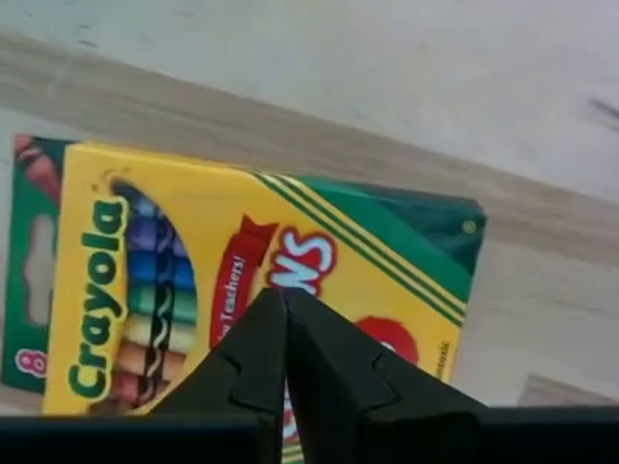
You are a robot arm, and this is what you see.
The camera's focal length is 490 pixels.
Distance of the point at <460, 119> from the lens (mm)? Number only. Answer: 121
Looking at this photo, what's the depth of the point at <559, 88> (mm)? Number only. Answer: 119
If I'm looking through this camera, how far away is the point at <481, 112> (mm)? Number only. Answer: 120
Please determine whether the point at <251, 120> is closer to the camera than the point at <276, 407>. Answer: Nope.
